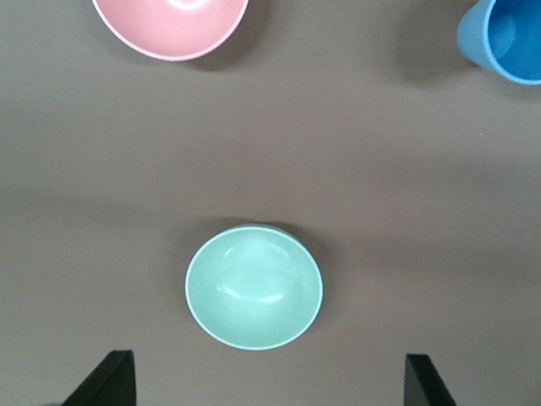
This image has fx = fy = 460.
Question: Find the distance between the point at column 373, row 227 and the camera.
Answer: 48 centimetres

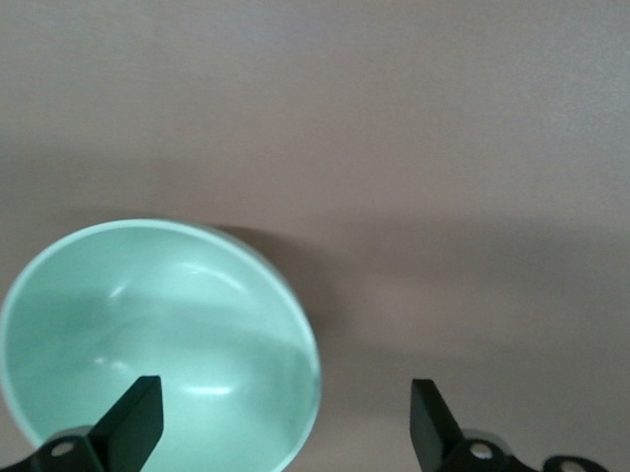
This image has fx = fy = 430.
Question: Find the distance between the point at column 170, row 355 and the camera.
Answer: 23 centimetres

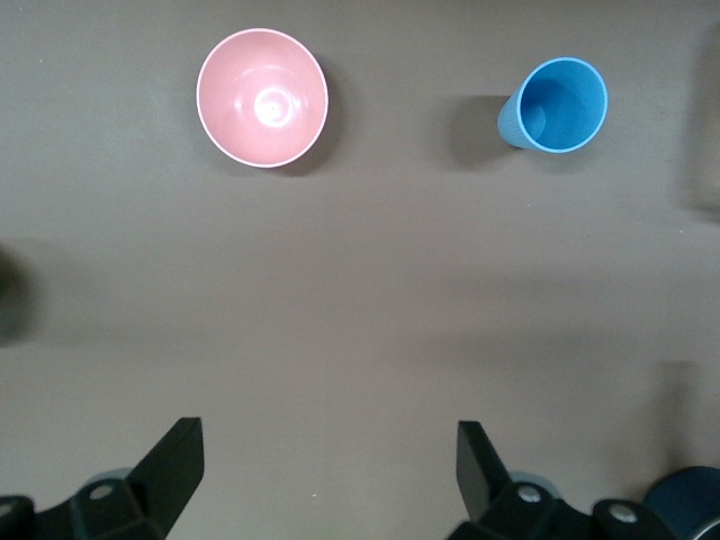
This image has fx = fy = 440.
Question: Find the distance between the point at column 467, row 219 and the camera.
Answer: 52 centimetres

